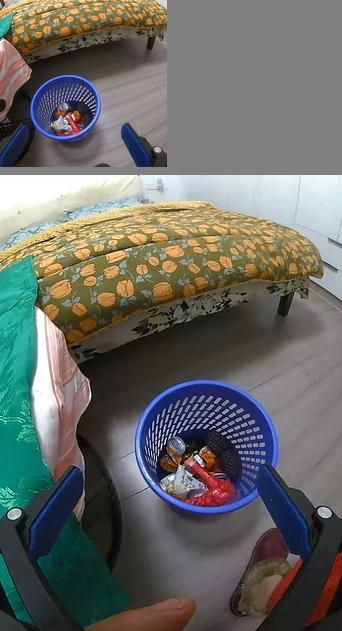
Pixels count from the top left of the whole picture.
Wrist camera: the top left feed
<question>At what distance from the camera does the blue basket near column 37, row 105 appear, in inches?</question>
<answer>16.2 in.</answer>
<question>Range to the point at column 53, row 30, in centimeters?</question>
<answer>49.5 cm.</answer>
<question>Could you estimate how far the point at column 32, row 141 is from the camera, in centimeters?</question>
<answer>52.2 cm.</answer>
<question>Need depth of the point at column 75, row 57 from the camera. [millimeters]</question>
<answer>905 mm.</answer>
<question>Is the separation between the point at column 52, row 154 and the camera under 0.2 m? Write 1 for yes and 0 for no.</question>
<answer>0</answer>
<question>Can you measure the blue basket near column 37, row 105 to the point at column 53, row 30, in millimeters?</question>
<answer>363 mm.</answer>
